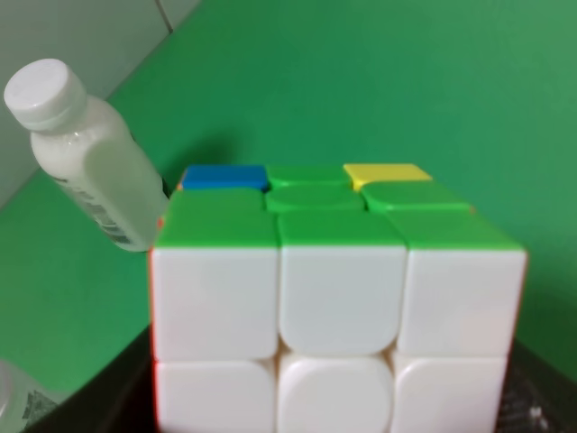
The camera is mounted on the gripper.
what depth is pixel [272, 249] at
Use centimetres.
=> ~7.6 cm
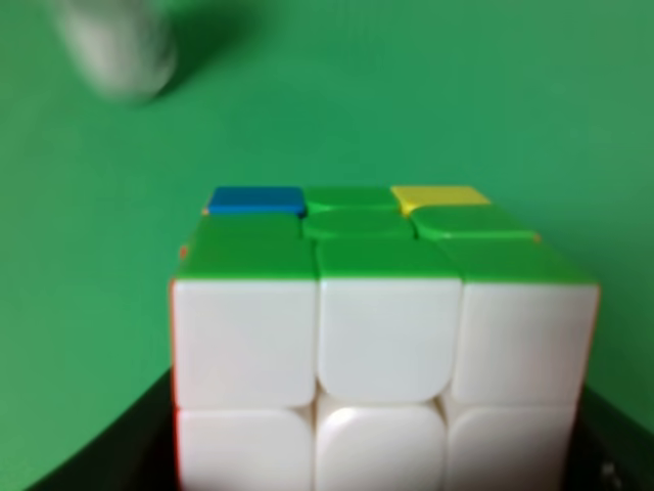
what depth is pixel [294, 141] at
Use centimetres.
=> ~33.7 cm
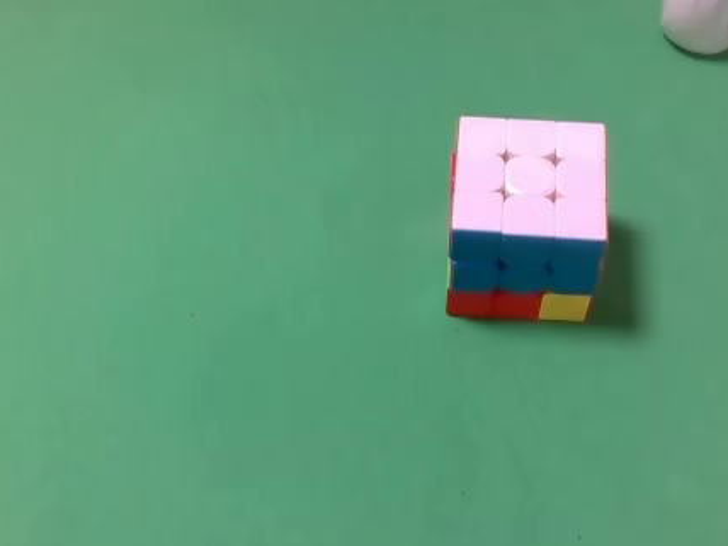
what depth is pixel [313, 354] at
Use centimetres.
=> ~40.5 cm
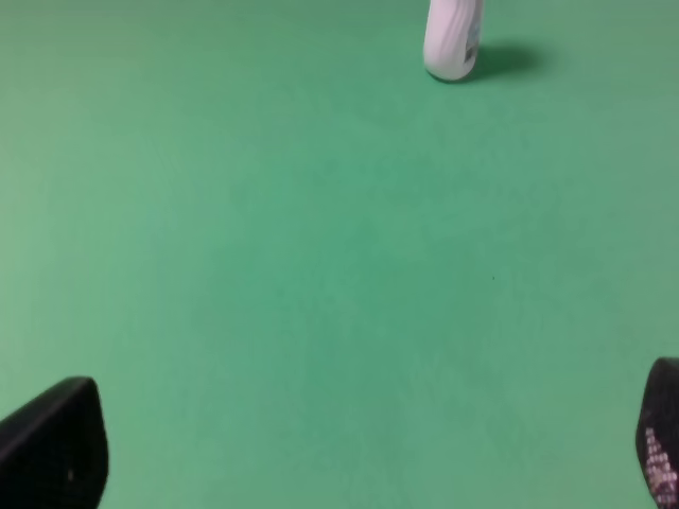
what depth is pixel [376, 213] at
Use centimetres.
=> ~43.6 cm
